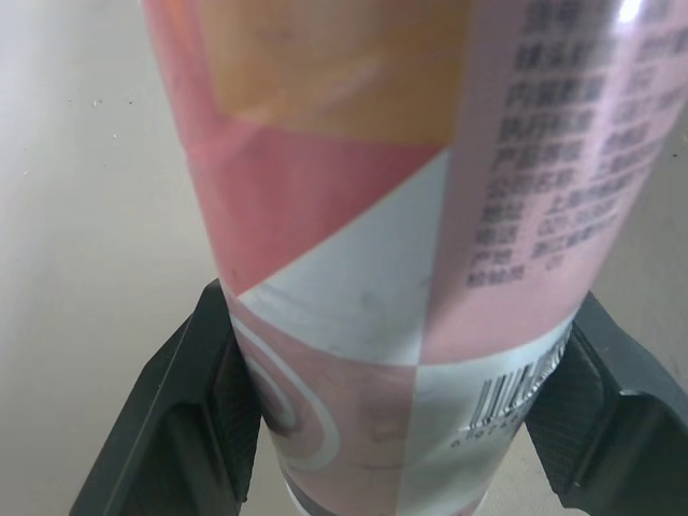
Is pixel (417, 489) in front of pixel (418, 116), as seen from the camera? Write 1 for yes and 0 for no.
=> 0
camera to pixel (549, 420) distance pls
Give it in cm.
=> 6.7 centimeters
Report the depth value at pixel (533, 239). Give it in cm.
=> 5.1 centimeters
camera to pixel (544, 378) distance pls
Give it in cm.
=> 6.3 centimeters
